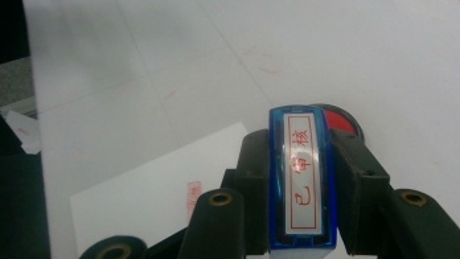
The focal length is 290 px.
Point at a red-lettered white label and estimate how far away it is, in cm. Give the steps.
Location: (303, 209)
Endpoints: (302, 114), (302, 233)
Size in the image = 233 - 114 = 119 px
True size: about 3.8 cm
Distance = focal length * true size / size in the image = 290 * 3.8 / 119 = 9.3 cm
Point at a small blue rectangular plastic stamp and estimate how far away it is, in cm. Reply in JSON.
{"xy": [302, 171], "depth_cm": 8.9}
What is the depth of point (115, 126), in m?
0.26
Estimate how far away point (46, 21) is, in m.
0.35
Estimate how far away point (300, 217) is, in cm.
8.5
